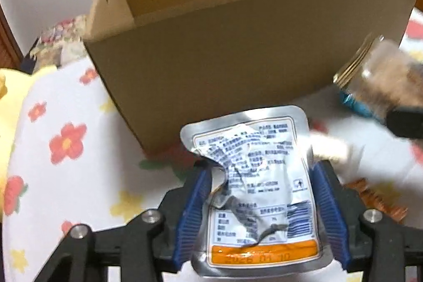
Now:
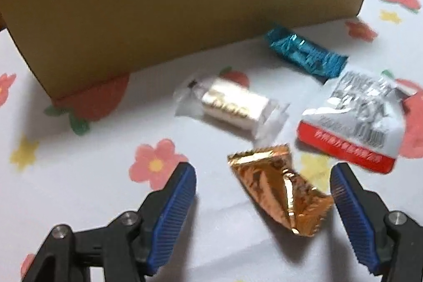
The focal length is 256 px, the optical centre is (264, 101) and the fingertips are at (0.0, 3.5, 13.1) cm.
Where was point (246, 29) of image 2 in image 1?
[312, 81]
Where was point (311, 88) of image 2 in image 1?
[376, 130]
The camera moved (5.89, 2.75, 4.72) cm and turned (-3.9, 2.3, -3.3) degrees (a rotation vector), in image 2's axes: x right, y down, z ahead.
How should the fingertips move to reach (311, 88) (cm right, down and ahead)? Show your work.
Same point in image 1: (376, 130)
Lens distortion: too large to triangulate
Depth ≈ 18.5 cm
Right of the camera = (x - centre x) × depth / focal length = (311 - 264) × 18.5 / 256 = 3.4 cm
Down from the camera = (y - centre y) × depth / focal length = (88 - 101) × 18.5 / 256 = -0.9 cm
Offset = (right, down, depth) - fingertips = (3.4, -0.9, 18.5) - (0.0, 3.5, 13.1) = (3.4, -4.4, 5.4) cm
Would closing now pinch that exact spot? no
